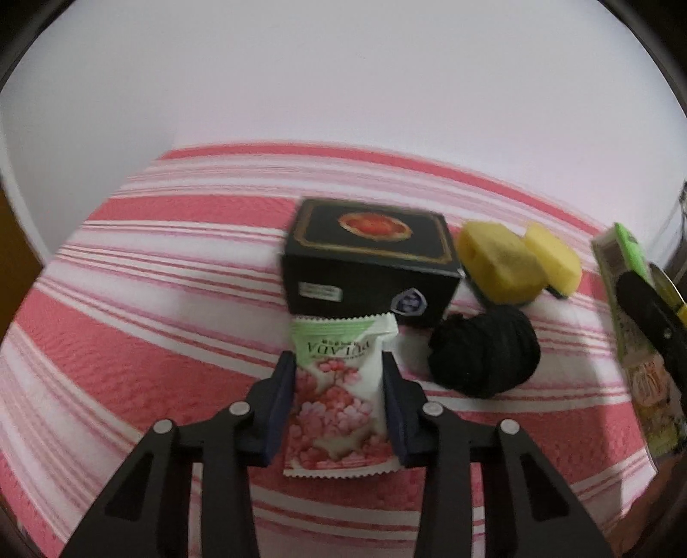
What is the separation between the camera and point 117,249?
194 millimetres

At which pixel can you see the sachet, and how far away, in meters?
(339,395), 0.104 meters

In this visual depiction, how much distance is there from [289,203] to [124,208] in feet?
0.756

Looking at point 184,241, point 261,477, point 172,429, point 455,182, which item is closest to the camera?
point 172,429

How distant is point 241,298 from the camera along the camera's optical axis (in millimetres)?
164

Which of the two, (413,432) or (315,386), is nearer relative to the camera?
(413,432)

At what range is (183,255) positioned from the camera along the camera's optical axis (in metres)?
0.190

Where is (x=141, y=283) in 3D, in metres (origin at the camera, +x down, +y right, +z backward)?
(-0.008, -0.157, -0.168)

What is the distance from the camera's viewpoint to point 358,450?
90mm

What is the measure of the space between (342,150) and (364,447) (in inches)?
15.62

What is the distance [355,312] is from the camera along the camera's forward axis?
0.465ft

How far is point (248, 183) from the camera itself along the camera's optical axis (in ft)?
0.892

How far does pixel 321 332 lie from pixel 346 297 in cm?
2.4

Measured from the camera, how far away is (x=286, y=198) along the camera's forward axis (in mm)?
251

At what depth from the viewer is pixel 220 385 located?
0.124 metres

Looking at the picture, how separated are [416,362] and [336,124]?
41.7cm

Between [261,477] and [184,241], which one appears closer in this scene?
[261,477]

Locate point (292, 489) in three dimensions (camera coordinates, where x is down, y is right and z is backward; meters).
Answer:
(0.087, -0.021, -0.093)
